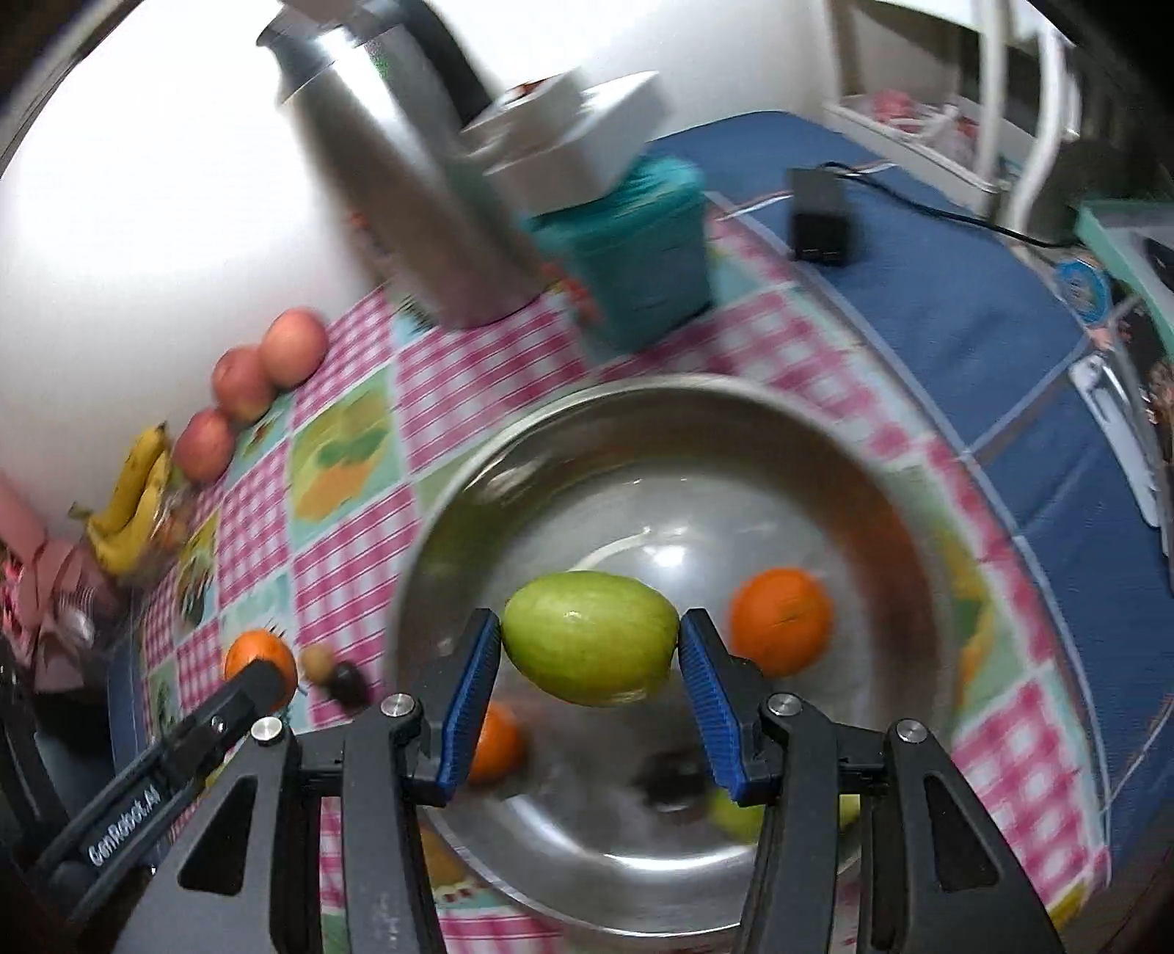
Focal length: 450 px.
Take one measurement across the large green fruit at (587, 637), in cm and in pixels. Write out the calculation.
Actual span ≈ 3.7 cm
Endpoints: (574, 702), (601, 572)
Span in pixels = sqrt((601 - 574)^2 + (702 - 572)^2) = 133 px
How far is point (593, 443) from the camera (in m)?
0.207
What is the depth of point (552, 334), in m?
0.268
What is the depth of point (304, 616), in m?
0.256
